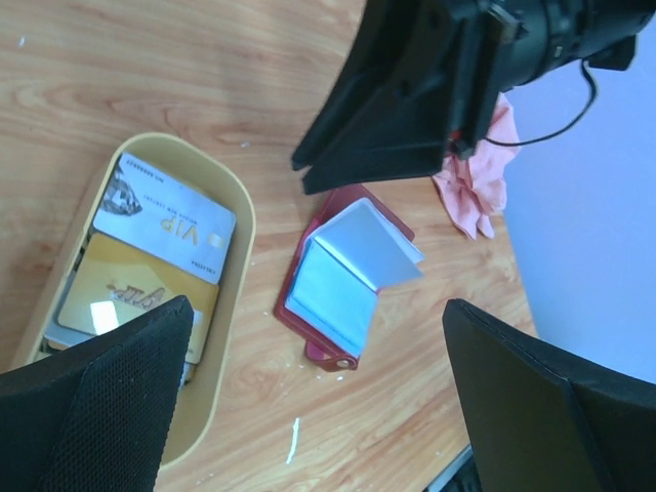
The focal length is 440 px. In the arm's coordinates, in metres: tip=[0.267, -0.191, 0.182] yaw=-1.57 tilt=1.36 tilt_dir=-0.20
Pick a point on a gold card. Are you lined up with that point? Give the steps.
Gold card: pixel (125, 282)
Where the gripper would land if it went straight down: (123, 361)
Error right in the image ~ -0.016 m
Error up in the image ~ 0.040 m
Image right, in the arm's axes = (cos(yaw), sin(yaw)) = (cos(-1.57), sin(-1.57)) = (0.001, -1.000)
Image up, in the arm's axes = (-sin(yaw), cos(yaw)) = (1.000, 0.001)
Move = error right * image right + error up * image up = -0.016 * (0.001, -1.000) + 0.040 * (1.000, 0.001) = (0.040, 0.016) m
New position = tip + move = (0.267, -0.191) + (0.040, 0.016) = (0.307, -0.175) m
Length of the move = sqrt(0.040**2 + 0.016**2) = 0.043 m
Lined up (within 0.02 m)? 0.043 >= 0.02, so no
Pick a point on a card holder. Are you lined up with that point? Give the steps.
Card holder: pixel (325, 347)
Where the gripper would land if it went straight down: (123, 361)
Error right in the image ~ 0.165 m
Error up in the image ~ 0.032 m
Image right, in the arm's axes = (cos(yaw), sin(yaw)) = (cos(-1.57), sin(-1.57)) = (0.001, -1.000)
Image up, in the arm's axes = (-sin(yaw), cos(yaw)) = (1.000, 0.001)
Move = error right * image right + error up * image up = 0.165 * (0.001, -1.000) + 0.032 * (1.000, 0.001) = (0.032, -0.165) m
New position = tip + move = (0.267, -0.191) + (0.032, -0.165) = (0.299, -0.356) m
Length of the move = sqrt(0.032**2 + (-0.165)**2) = 0.168 m
Lined up (within 0.02 m)? 0.168 >= 0.02, so no
